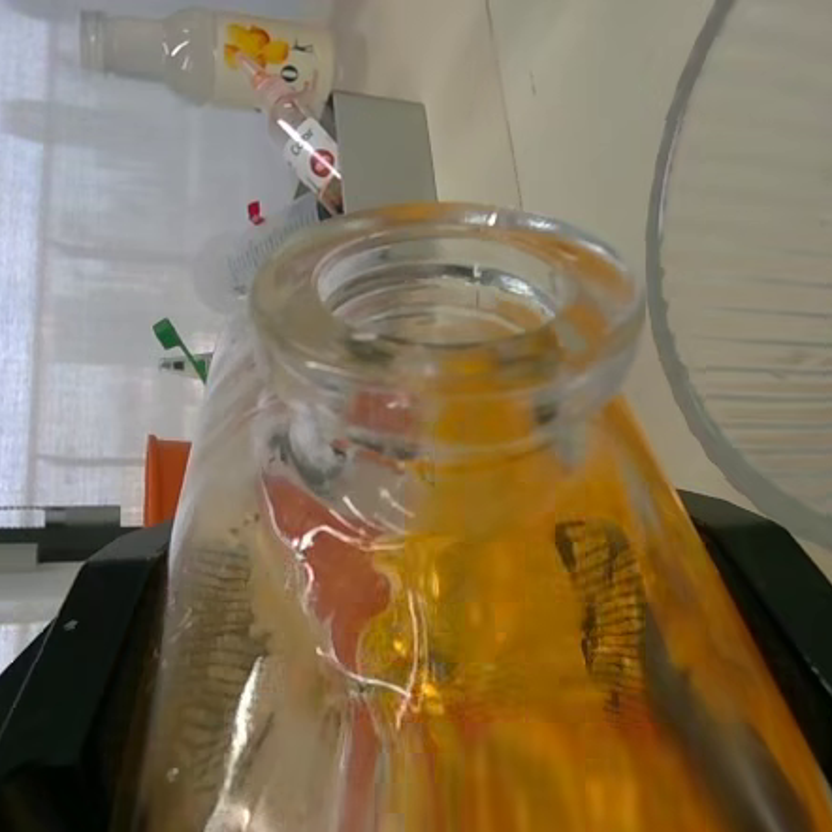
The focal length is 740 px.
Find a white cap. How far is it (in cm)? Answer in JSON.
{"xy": [121, 46], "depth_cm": 50.2}
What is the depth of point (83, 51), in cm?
50.9
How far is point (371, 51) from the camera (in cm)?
50.6
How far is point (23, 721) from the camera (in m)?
0.061
